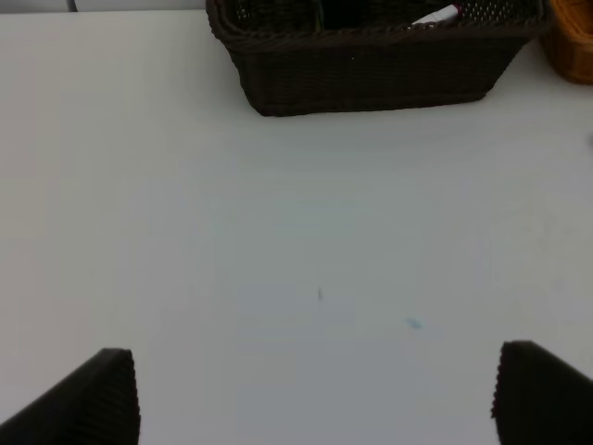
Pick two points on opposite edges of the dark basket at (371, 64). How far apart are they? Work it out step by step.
Real span: about 25.0 cm
Opposite edges: (231, 58), (513, 58)
Span in pixels = 513 - 231 = 282 px
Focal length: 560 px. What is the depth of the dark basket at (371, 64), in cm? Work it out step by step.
Depth = focal length * real span / span in pixels = 560 * 25.0 / 282 = 49.6 cm
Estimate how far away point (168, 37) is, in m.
0.598
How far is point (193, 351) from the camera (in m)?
0.399
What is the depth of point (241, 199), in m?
0.480
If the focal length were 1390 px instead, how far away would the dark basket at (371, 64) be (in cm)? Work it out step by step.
Depth = focal length * real span / span in pixels = 1390 * 25.0 / 282 = 123.2 cm
